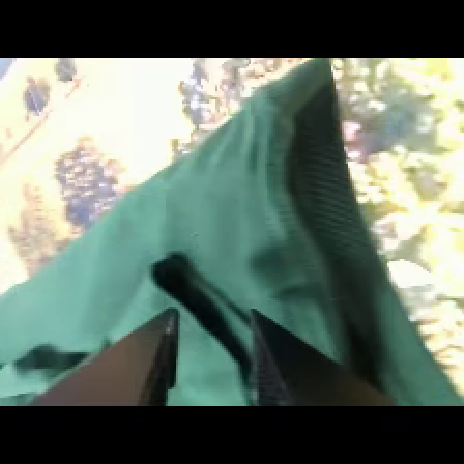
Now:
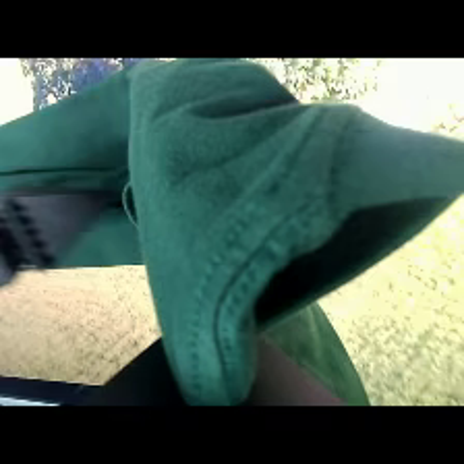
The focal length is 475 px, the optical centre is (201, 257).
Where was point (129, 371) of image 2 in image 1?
on the gripper
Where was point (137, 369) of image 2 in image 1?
on the gripper
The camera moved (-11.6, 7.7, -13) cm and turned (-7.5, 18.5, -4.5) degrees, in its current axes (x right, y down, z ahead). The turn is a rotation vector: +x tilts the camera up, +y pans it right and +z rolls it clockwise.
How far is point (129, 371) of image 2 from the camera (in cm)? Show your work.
Match in image 1: it moves with the camera, so can't triangulate
Depth ≈ 13.3 cm
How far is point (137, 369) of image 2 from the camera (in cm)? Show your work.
Match in image 1: it moves with the camera, so can't triangulate
Depth ≈ 13.4 cm
